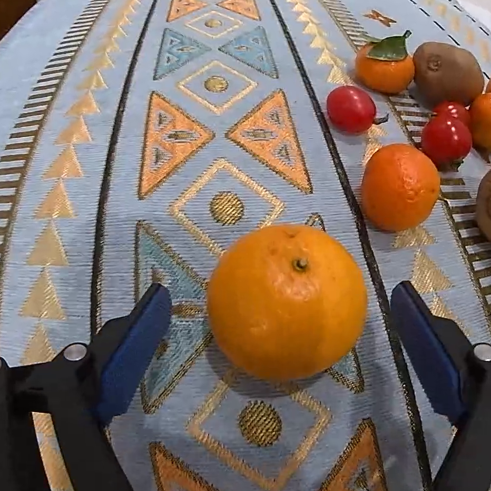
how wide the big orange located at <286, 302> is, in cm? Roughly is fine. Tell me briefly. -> Just about 5 cm.
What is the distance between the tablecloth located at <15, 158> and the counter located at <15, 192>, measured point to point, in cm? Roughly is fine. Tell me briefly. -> They're about 3 cm apart.
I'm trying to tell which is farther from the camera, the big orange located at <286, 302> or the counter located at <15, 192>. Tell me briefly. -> The more distant is the counter.
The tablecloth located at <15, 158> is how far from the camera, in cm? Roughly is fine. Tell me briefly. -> The camera is 16 cm from the tablecloth located at <15, 158>.
